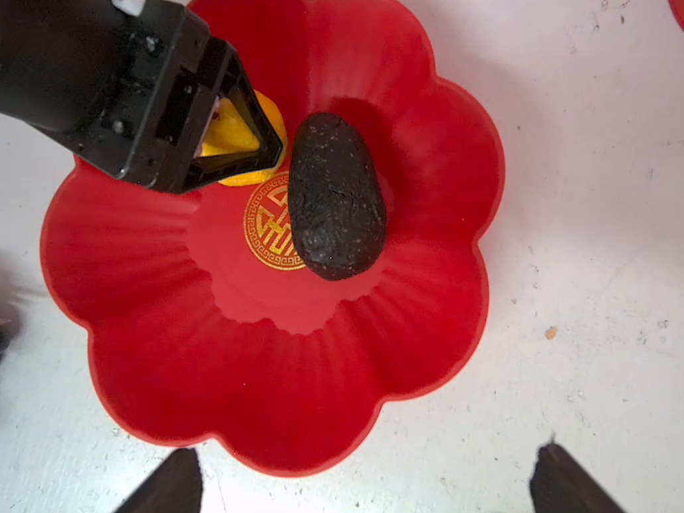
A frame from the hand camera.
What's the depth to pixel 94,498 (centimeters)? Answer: Estimated at 29.7 cm.
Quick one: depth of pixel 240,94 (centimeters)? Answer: The camera is 21.1 cm from pixel 240,94.
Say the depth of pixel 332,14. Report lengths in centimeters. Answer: It's roughly 25.3 cm from the lens.
